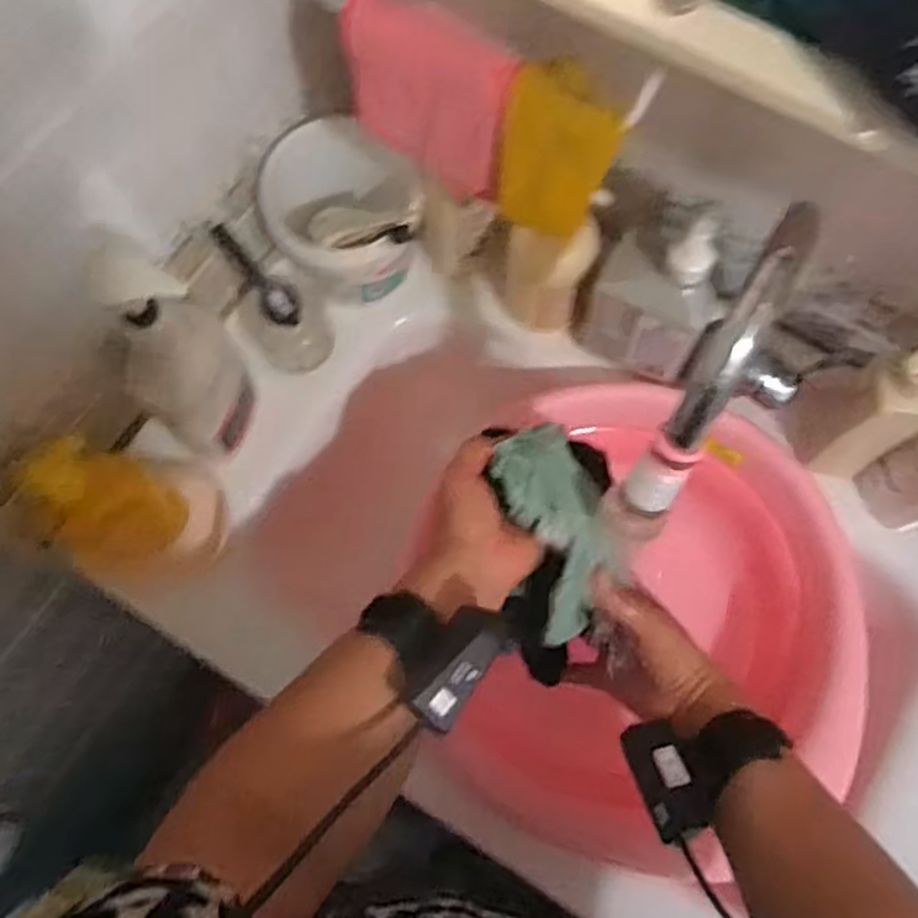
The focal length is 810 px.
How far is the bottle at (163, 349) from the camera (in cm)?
61.2
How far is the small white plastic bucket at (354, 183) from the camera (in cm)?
72.4
